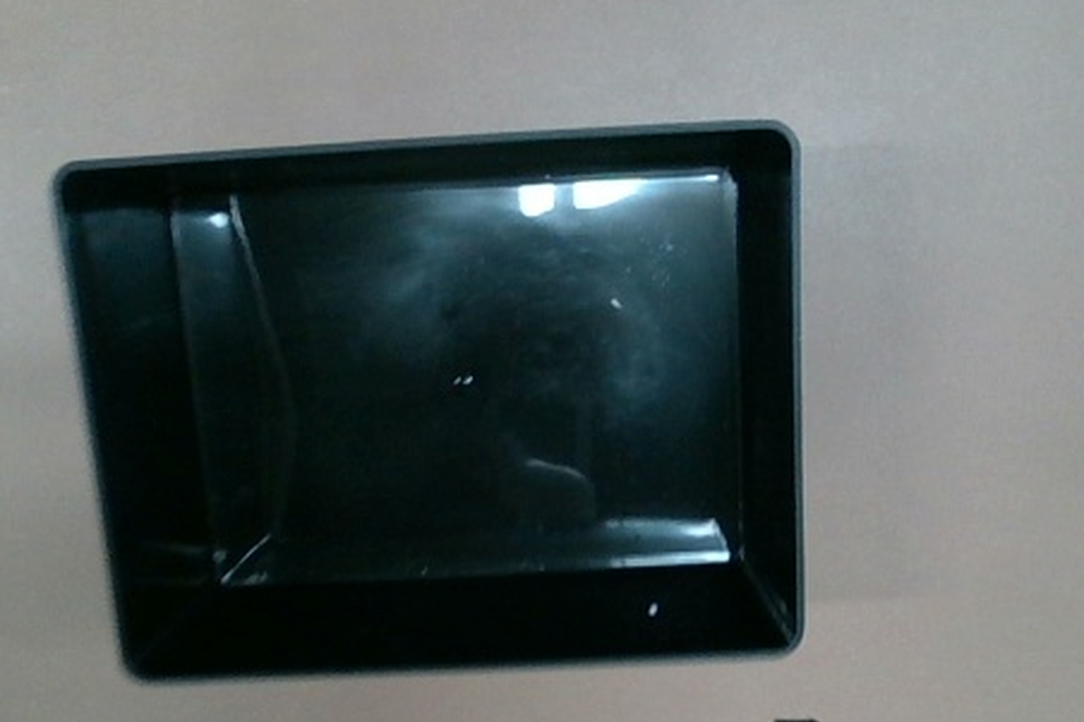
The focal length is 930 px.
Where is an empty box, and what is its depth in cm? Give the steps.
Pixel: (761, 401)
Edge pixels: (91, 425), (799, 385)
Size in pixels = √((799 - 91)² + (425 - 385)²) = 709 px
Physical size ≈ 33.3 cm
Depth = focal length × physical size / size in pixels = 930 × 33.3 / 709 = 43.7 cm
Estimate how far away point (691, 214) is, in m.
0.494
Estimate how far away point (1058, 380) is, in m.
0.504
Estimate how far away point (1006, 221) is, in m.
0.489
